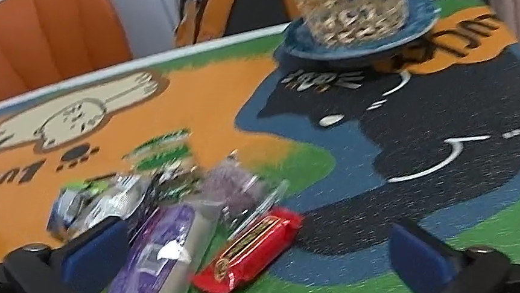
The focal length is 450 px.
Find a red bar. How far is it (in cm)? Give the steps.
Pixel: (249, 251)
Opposite edges: (237, 238), (264, 269)
Apparent size = √((264 - 237)² + (269 - 238)²) = 41 px
Actual size ≈ 2.3 cm
Distance = focal length · actual size / apparent size = 450 · 2.3 / 41 = 25.2 cm
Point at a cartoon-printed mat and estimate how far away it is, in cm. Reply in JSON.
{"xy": [514, 199], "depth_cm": 22.2}
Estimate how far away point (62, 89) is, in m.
0.660
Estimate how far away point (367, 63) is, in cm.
40.9
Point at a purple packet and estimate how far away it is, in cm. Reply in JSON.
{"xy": [153, 270], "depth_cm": 23.0}
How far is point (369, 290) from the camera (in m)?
0.210
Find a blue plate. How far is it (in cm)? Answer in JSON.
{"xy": [421, 17], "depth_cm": 39.6}
